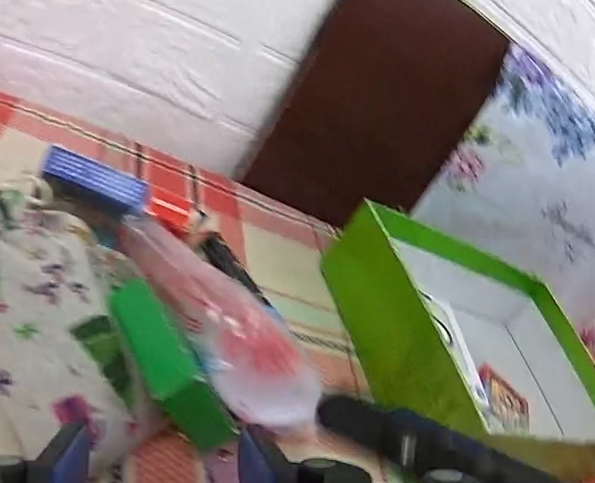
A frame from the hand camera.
The straight-line distance between the green box near 170,369 and the spot at 173,59 is 31 cm.
Judging by eye, the green-walled box near 403,315 is 36 cm from the camera.
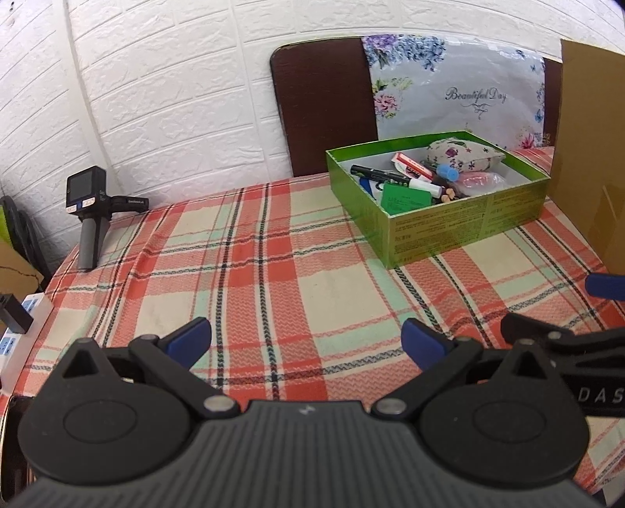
The straight-line distance between the flowered cloth pouch near 465,154 and the red-and-white small carton near 412,163 is 7 cm.
Judging by eye, the flowered plastic sheet near 457,90 is 42 cm from the camera.
